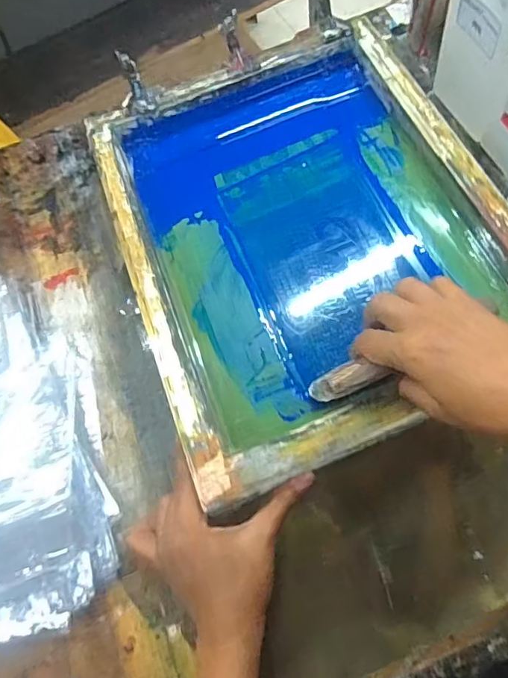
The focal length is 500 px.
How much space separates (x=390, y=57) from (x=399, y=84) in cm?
4.5

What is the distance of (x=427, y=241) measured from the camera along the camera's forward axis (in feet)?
1.586

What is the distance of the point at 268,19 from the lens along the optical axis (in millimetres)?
1798

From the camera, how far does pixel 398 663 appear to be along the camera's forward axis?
0.397m

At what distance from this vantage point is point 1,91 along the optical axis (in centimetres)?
107.3

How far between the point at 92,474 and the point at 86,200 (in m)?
0.312

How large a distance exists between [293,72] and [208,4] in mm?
776

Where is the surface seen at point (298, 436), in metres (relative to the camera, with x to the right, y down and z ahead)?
(0.037, 0.076, 0.395)

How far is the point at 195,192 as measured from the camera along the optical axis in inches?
22.26

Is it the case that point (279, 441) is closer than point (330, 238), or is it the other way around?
point (279, 441)

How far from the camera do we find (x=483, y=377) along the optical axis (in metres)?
0.295

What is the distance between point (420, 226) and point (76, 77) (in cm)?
97.2

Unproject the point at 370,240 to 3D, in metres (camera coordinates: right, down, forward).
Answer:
(0.119, -0.100, 0.498)

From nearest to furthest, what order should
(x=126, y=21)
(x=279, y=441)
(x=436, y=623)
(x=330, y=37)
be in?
(x=279, y=441) < (x=436, y=623) < (x=330, y=37) < (x=126, y=21)

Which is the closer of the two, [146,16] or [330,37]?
[330,37]

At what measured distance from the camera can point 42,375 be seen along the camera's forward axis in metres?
0.496

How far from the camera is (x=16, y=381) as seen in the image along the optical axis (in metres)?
0.500

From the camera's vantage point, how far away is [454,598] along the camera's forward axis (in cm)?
51.3

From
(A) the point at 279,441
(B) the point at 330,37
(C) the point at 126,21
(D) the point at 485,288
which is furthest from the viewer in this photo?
(C) the point at 126,21

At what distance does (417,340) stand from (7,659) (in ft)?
1.387

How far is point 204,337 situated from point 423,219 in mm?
250

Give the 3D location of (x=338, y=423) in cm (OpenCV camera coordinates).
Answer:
(6.8, 6.6, 39.6)
